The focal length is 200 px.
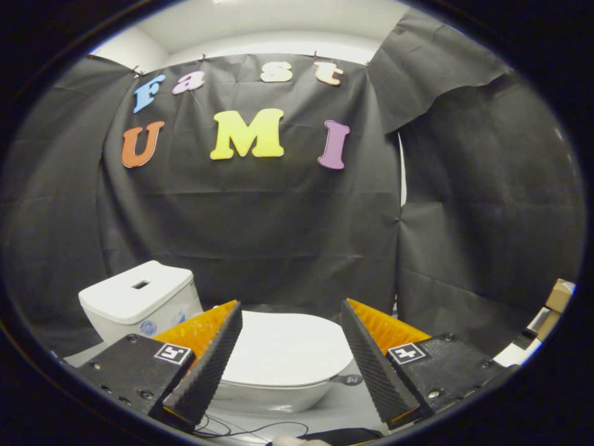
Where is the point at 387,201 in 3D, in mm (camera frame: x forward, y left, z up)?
(955, -470, 132)

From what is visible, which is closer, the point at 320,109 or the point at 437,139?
the point at 437,139

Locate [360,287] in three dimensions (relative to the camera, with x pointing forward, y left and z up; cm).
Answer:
(106.9, -37.2, -42.8)

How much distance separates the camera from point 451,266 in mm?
622

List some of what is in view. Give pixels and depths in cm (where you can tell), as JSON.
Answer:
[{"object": "bowl", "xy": [270, 395]}, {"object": "white tank", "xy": [137, 300], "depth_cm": 30.3}]

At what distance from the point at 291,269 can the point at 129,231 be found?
105.9 centimetres

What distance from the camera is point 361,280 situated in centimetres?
106.6

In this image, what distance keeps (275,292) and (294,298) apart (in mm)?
129

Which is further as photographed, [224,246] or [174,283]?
[224,246]

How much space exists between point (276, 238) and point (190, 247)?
0.498 meters

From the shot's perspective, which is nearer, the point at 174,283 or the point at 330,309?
the point at 174,283

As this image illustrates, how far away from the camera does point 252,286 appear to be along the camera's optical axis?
3.611 feet

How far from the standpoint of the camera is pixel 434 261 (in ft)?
2.404

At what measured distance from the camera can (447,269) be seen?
2.118 feet

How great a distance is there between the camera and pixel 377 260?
103.0cm

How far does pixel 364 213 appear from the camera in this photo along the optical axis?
3.401 ft

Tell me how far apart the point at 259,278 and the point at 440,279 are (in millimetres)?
955

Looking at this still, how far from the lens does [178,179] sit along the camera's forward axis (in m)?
0.917
